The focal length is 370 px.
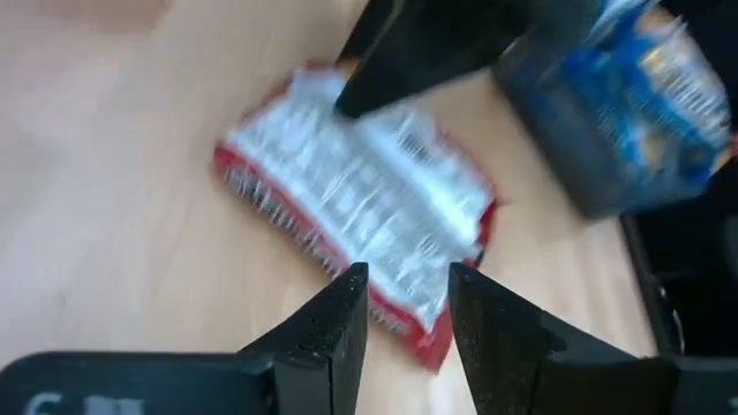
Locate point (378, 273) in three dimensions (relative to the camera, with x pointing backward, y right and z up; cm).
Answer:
(-17.4, 0.3, -2.9)

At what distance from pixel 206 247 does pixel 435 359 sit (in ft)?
0.392

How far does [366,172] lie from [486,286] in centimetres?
10.5

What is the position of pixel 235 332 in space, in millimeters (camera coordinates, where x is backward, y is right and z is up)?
(-146, -54, -48)

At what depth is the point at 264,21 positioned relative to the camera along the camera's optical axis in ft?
0.740

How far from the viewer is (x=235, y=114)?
0.187 metres

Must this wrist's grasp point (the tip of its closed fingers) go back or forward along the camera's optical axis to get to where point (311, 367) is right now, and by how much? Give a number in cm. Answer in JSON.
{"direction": "back", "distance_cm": 6.1}

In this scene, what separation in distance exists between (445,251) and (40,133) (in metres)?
0.178

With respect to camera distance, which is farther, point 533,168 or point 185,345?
point 533,168

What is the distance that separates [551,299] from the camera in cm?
27.1

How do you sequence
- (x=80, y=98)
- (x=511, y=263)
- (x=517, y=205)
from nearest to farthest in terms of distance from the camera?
1. (x=80, y=98)
2. (x=511, y=263)
3. (x=517, y=205)

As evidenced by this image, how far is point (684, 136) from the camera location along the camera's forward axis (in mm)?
294

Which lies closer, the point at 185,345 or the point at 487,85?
the point at 185,345

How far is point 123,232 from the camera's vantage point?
138mm

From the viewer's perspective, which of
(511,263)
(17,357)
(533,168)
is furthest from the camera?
(533,168)

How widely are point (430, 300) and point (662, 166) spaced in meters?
0.260

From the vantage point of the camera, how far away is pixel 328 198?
0.169m

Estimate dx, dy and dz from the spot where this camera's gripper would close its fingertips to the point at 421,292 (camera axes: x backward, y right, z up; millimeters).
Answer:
(-74, 14, -21)

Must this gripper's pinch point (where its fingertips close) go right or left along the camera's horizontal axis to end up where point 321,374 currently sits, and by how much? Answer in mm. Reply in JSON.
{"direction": "left", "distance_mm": 17}

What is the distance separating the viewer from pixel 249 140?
0.535 ft

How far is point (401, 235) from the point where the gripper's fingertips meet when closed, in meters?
0.074

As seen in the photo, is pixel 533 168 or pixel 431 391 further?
pixel 533 168

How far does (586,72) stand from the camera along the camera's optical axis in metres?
0.310

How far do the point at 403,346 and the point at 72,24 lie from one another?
20.8cm

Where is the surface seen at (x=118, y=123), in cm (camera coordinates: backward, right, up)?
(-15.3, -10.5, 3.6)

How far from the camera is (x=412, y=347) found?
0.180 metres

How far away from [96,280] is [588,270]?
33.9 cm
